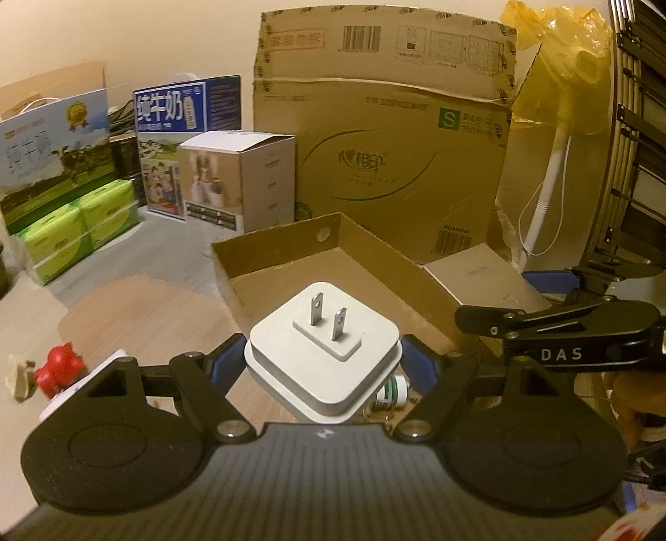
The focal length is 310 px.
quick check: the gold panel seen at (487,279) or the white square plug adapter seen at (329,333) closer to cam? The nearer one is the white square plug adapter.
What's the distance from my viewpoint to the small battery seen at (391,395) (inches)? The camera is 10.2in from the small battery seen at (391,395).
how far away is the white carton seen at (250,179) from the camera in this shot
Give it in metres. 0.387m.
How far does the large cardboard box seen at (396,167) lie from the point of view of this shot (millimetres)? Roughly 420mm.
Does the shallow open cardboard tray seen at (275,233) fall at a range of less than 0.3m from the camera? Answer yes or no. no
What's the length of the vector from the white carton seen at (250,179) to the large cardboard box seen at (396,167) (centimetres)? Around 20.3cm.
